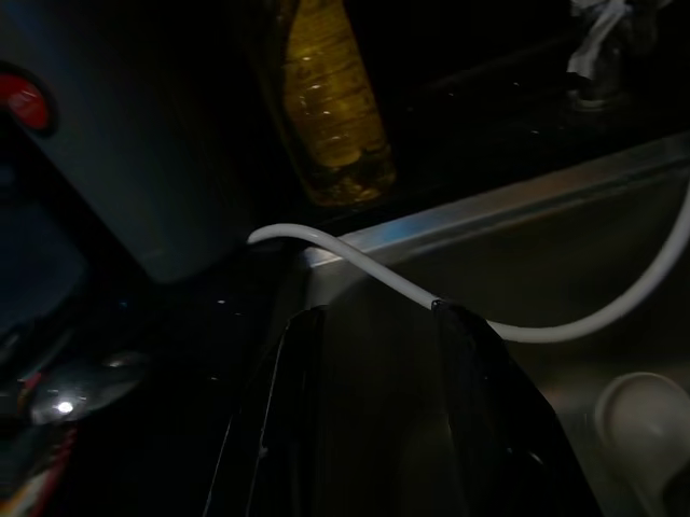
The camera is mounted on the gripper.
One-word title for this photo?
Sink
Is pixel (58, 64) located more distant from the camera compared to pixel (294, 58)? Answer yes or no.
No
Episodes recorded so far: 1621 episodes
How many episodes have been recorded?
So far, 1621 episodes have been recorded.
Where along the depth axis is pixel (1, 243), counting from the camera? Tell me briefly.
Close to 14.7 inches.
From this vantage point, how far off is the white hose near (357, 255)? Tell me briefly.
It's about 12.6 inches away.
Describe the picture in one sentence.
A dim view past two dark gripper fingers shows a white hose lying across a metal sink, with a bottle of yellow liquid behind it.
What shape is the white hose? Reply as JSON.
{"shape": "curved tube"}
